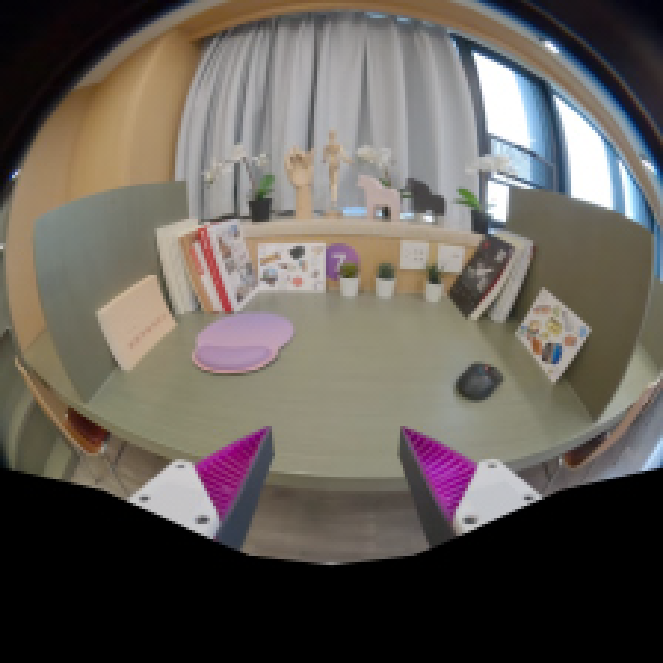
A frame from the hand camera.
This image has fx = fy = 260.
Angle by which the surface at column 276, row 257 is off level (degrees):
81 degrees
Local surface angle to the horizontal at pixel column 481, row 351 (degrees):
0 degrees
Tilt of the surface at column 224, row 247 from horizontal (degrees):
78 degrees
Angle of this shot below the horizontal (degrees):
30 degrees
